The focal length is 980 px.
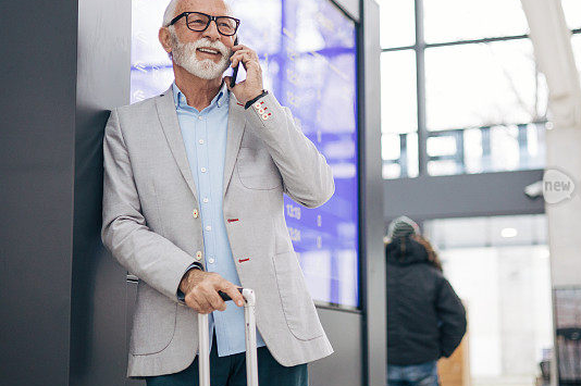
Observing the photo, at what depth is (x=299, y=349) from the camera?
2331 mm

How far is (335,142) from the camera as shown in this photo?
4.55 meters

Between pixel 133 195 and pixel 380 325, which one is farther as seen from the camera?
pixel 380 325

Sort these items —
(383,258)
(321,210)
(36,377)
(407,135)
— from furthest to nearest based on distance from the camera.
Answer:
(407,135), (383,258), (321,210), (36,377)

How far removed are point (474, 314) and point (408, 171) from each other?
2.12m

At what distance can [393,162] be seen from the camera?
12.3m

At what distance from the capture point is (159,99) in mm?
2410

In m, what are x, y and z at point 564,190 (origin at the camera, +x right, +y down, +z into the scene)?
(2.97, -0.02, 10.49)

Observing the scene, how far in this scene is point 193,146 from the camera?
239 cm

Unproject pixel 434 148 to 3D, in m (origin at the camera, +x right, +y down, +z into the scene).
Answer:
(1.80, -0.56, 12.16)

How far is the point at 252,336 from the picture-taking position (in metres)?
2.09

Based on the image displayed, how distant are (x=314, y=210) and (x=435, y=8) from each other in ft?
29.8

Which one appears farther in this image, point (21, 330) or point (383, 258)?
point (383, 258)

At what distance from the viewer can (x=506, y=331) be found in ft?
40.6

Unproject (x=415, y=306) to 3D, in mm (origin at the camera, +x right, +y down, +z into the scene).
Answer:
(671, 610, 5251)

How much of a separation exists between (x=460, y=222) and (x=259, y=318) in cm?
954

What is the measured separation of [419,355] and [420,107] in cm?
761

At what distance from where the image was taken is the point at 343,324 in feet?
14.6

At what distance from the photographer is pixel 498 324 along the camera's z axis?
12438mm

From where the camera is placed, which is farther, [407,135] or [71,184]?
[407,135]

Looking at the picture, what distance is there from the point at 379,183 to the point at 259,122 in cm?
291

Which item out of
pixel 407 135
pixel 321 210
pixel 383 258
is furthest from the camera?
pixel 407 135

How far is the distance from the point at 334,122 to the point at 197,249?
2.33m
